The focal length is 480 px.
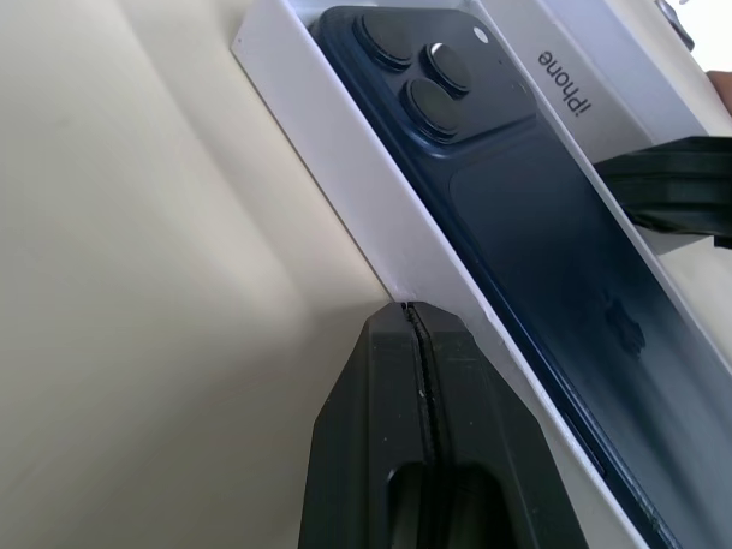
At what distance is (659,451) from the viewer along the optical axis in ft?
0.332

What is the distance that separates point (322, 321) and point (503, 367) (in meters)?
0.037

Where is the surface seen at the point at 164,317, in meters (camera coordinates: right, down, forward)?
(-0.034, 0.007, 0.080)

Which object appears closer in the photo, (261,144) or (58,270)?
(58,270)

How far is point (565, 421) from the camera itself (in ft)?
0.311

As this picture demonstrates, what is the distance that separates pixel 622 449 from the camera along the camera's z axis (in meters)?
0.095

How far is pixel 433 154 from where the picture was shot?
0.103m

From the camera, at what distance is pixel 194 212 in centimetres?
9.2

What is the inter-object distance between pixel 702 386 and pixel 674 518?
0.165 feet

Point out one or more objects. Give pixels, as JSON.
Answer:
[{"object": "lid", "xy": [603, 70]}]

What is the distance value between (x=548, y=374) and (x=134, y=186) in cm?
8.7

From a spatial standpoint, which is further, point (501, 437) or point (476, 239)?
point (476, 239)

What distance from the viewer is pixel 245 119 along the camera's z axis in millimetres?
110

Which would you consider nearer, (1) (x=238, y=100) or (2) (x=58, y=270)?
(2) (x=58, y=270)

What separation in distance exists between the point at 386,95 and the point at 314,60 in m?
0.017

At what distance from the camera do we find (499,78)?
0.134 m

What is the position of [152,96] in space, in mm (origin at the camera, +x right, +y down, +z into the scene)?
(-44, -37, 98)

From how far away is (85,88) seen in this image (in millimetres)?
90
